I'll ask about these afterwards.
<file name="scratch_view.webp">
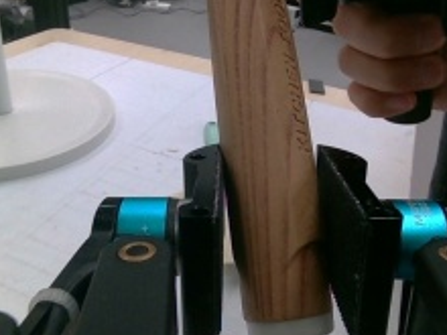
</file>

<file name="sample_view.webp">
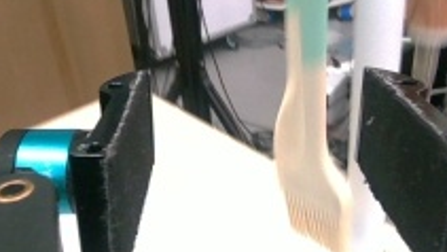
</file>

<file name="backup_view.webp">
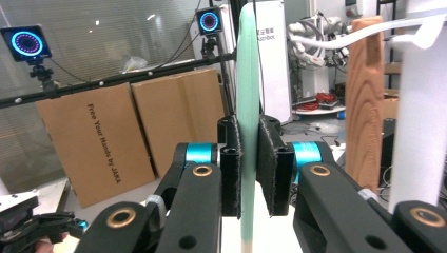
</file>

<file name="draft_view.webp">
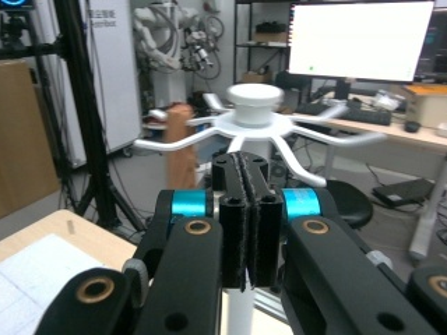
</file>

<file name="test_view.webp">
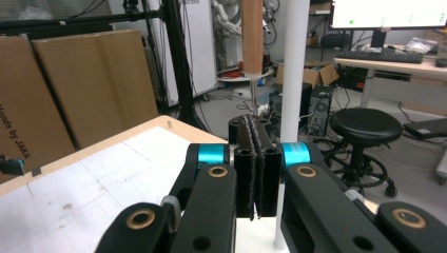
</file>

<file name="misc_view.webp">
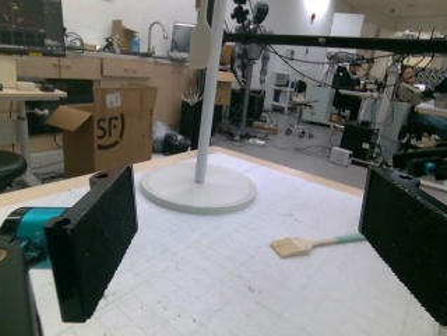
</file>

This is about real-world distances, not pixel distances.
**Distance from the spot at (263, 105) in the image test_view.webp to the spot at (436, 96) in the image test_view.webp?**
1334 millimetres.

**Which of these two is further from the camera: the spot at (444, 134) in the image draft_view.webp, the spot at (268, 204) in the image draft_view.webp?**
The spot at (444, 134) in the image draft_view.webp.

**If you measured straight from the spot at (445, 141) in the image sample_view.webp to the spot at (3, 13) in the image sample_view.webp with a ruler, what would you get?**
2025 millimetres.

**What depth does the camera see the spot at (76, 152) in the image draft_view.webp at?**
2115 millimetres.

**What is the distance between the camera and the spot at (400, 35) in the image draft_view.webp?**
1393 millimetres.

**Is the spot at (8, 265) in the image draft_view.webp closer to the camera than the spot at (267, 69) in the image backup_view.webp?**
Yes.

